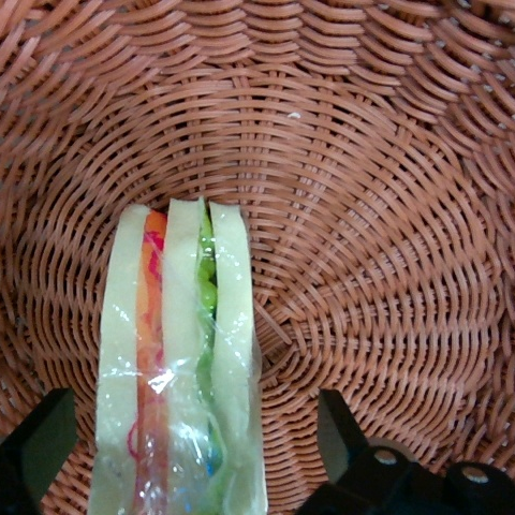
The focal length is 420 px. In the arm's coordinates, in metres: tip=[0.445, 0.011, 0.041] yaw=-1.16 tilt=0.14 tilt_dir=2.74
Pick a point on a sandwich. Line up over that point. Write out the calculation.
Sandwich: pixel (180, 365)
Going straight down, the gripper lands at: (199, 396)
Gap right in the image: about 0.001 m
Gap up in the image: about 0.029 m
Image right, in the arm's axes = (cos(yaw), sin(yaw)) = (cos(-1.16), sin(-1.16)) = (0.399, -0.917)
Image up, in the arm's axes = (-sin(yaw), cos(yaw)) = (0.917, 0.399)
Move = gap right * image right + gap up * image up = 0.001 * (0.399, -0.917) + 0.029 * (0.917, 0.399) = (0.027, 0.011) m
New position = tip + move = (0.445, 0.011) + (0.027, 0.011) = (0.472, 0.022) m
Length of the move = sqrt(0.027^2 + 0.011^2) = 0.029 m
Lined up before the move (within 0.02 m)? 0.029 >= 0.02, so no
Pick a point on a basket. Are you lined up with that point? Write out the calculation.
Basket: pixel (398, 214)
Going straight down, the gripper lands at: (199, 396)
Gap right in the image: about 0.077 m
Gap up in the image: about 0.068 m
Image right, in the arm's axes = (cos(yaw), sin(yaw)) = (cos(-1.16), sin(-1.16)) = (0.399, -0.917)
Image up, in the arm's axes = (-sin(yaw), cos(yaw)) = (0.917, 0.399)
Move = gap right * image right + gap up * image up = 0.077 * (0.399, -0.917) + 0.068 * (0.917, 0.399) = (0.093, -0.043) m
New position = tip + move = (0.445, 0.011) + (0.093, -0.043) = (0.538, -0.032) m
Length of the move = sqrt(0.093^2 + (-0.043)^2) = 0.102 m
Lined up (within 0.02 m)? 0.102 >= 0.02, so no
